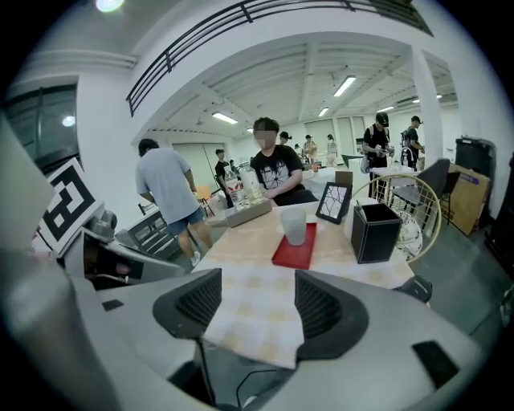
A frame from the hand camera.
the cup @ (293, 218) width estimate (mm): 65
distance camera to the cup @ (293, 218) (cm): 35
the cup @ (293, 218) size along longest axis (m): 0.11
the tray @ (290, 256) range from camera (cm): 32
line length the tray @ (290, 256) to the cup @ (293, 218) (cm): 11
